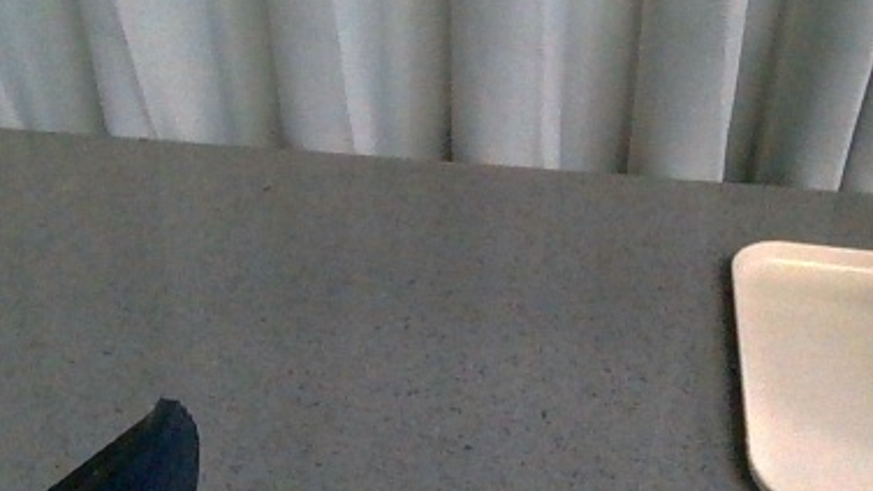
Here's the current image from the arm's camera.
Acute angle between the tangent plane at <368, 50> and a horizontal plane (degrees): 86
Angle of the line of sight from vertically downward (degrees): 60
